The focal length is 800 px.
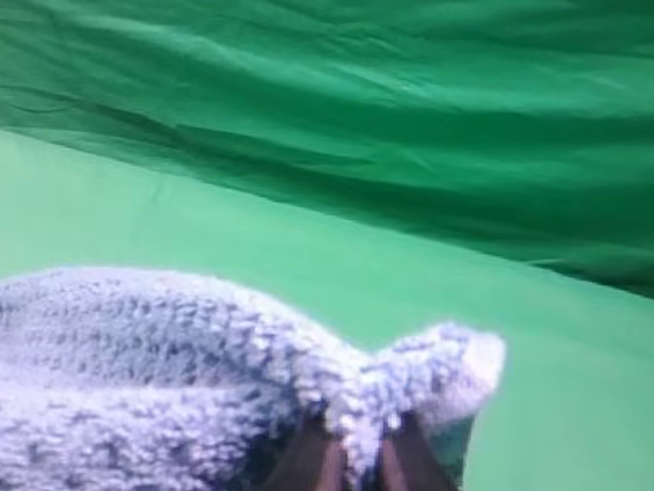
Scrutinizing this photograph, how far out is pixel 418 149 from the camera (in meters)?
0.492

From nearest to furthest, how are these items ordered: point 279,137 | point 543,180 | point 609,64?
point 609,64 → point 543,180 → point 279,137

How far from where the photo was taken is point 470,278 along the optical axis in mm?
492

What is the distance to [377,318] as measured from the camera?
475 mm

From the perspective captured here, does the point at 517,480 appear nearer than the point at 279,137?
Yes

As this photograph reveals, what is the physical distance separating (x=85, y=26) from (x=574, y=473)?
388 mm

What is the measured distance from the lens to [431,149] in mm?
489

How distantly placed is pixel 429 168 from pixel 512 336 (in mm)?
116

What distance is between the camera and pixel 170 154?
56.3 centimetres

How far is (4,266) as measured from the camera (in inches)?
19.39

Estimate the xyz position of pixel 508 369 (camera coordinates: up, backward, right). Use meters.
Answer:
(-0.071, -0.458, 0.104)

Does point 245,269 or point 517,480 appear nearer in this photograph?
point 517,480

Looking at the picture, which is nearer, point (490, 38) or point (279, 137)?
point (490, 38)

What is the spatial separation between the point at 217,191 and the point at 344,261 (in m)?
0.099

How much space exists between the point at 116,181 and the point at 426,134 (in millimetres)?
204

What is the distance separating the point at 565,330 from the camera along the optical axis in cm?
47.2

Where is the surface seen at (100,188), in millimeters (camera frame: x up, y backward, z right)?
(37, -527, -146)

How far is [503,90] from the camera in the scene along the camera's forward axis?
433 millimetres

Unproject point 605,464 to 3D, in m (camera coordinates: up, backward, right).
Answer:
(-0.117, -0.427, 0.149)

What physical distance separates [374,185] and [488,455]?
19.1 cm

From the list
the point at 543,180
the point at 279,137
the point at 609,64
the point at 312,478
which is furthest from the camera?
the point at 279,137

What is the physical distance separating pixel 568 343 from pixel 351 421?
0.387 meters

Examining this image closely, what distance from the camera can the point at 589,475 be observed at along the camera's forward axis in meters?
0.424
